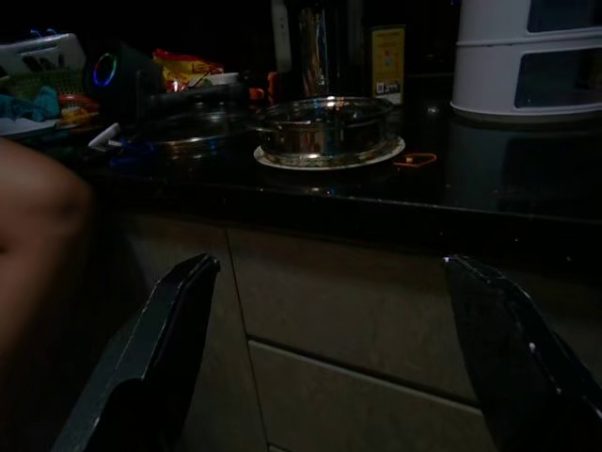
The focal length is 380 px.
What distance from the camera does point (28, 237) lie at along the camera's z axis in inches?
17.88

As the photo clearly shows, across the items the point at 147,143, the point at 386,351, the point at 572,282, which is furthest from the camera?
the point at 147,143

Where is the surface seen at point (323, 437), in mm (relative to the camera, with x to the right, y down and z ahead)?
(29, 328, 578)

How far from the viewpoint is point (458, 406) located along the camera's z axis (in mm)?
427

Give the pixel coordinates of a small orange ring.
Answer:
[414,160]

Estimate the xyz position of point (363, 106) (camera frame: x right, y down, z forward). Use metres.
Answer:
(0.079, -0.155, 0.510)

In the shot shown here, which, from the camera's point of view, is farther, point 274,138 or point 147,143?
point 147,143

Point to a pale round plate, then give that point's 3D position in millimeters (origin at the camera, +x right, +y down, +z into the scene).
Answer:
(330, 157), at (29, -72, 421)

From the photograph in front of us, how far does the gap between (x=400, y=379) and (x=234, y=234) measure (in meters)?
0.264

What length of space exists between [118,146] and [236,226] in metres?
0.309

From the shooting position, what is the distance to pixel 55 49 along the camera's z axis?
911 millimetres

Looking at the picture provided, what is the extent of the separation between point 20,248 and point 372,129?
441 mm

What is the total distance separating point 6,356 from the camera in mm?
445

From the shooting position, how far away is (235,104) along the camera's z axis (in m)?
0.732

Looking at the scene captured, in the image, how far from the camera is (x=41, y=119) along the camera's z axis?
86.6 centimetres

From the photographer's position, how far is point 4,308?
17.51 inches

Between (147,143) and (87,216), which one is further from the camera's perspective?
(147,143)

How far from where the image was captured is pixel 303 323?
0.483 m

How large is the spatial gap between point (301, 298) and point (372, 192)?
175mm
